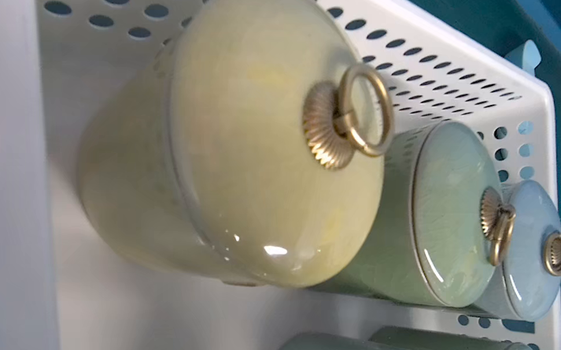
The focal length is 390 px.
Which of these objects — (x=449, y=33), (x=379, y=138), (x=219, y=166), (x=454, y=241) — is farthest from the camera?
(x=449, y=33)

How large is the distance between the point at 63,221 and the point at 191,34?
0.084 m

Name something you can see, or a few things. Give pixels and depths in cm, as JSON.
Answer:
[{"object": "back yellow canister", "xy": [233, 145], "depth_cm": 9.9}]

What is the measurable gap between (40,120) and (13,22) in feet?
0.056

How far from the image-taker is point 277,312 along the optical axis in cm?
20.3

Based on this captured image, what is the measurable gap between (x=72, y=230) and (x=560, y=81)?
69.8 centimetres

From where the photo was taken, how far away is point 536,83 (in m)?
0.282

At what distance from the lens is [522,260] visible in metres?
0.214

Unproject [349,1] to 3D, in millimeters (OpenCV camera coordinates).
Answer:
(25, -61, 164)

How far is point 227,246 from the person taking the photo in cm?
10.0

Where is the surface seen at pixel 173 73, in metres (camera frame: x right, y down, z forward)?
(-0.028, -0.023, 0.101)

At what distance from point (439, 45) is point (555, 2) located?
419mm

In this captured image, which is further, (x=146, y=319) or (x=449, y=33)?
(x=449, y=33)

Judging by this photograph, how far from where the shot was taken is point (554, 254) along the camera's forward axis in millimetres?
234

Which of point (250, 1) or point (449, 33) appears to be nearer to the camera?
point (250, 1)

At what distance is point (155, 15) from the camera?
5.67 inches

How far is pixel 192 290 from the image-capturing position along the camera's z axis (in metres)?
0.170

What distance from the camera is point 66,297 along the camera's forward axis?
13.4cm
